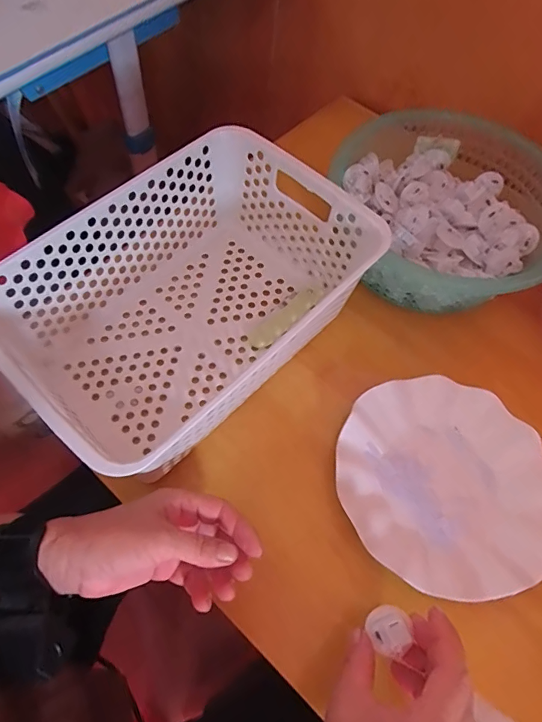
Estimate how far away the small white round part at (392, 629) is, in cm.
31.5
